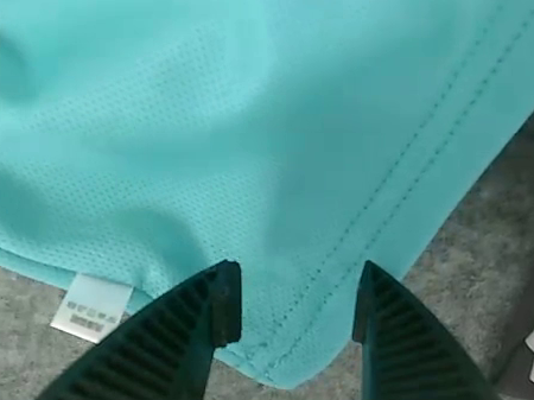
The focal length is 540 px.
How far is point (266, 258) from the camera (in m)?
0.138
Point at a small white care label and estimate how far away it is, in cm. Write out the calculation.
Location: (91, 308)
Opposite edges: (79, 337), (102, 279)
Apparent span = sqrt((102 - 79)^2 + (337 - 279)^2) = 62 px
Actual span: about 1.8 cm
Distance = focal length * actual span / apparent span = 540 * 1.8 / 62 = 15.7 cm
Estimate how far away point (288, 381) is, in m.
0.158
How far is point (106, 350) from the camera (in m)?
0.094
